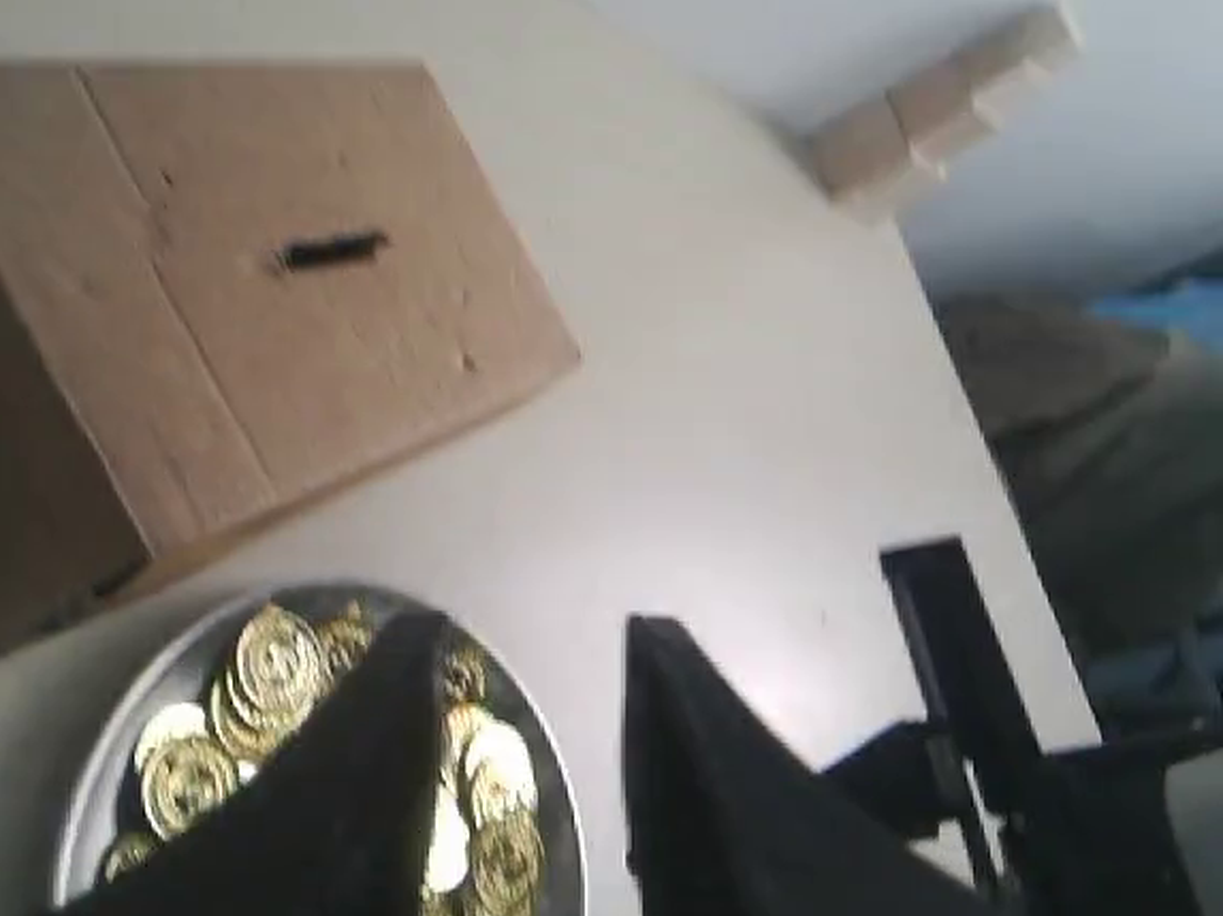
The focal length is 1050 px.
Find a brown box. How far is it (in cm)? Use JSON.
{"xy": [101, 383], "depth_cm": 24.0}
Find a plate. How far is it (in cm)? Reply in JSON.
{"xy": [178, 675], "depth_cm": 32.9}
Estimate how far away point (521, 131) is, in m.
0.635
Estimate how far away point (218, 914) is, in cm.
6.2
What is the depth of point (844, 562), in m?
0.678
